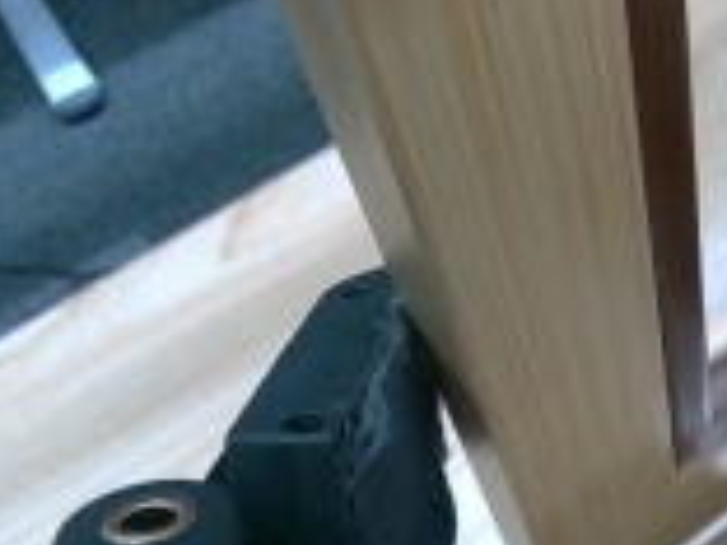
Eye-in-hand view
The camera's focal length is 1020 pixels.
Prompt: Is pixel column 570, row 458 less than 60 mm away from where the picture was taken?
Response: No

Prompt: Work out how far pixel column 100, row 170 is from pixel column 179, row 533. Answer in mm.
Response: Around 1436 mm, point to point.

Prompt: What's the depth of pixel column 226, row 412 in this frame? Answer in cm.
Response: It's roughly 24.7 cm from the lens.

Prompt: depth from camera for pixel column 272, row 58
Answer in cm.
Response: Maybe 154.3 cm.

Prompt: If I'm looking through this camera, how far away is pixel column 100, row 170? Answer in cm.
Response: Roughly 146.4 cm from the viewpoint.

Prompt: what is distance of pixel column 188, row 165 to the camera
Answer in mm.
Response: About 1428 mm.

